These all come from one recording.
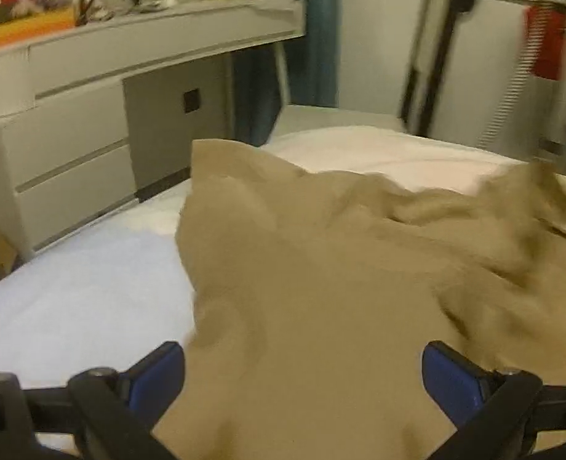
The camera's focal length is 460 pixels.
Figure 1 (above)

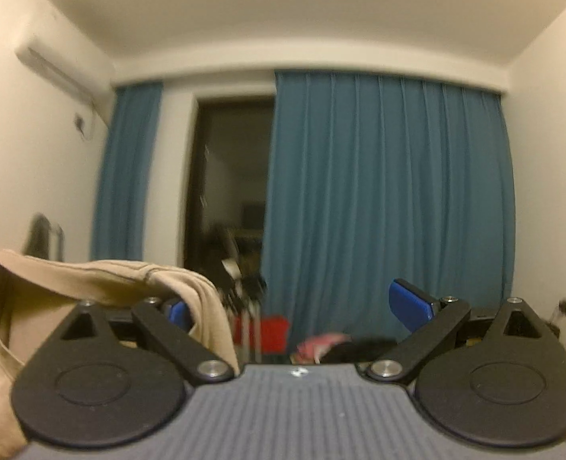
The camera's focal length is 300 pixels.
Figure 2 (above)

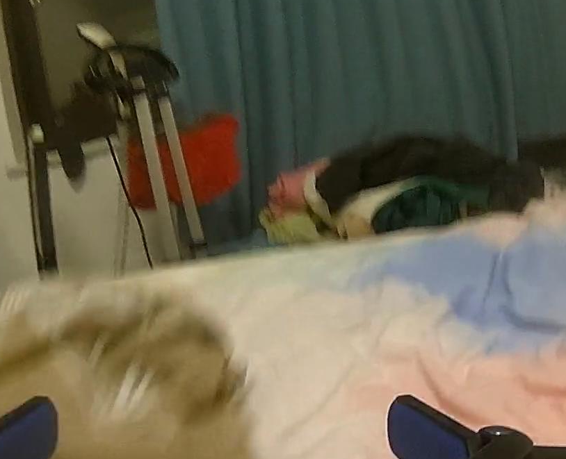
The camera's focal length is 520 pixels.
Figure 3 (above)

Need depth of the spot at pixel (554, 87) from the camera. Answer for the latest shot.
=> ~5.3 ft
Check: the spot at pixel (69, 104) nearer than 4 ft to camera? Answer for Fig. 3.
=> no
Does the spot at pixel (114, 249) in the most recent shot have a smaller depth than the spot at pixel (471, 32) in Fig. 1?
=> no
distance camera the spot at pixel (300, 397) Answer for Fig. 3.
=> ~1.1 ft
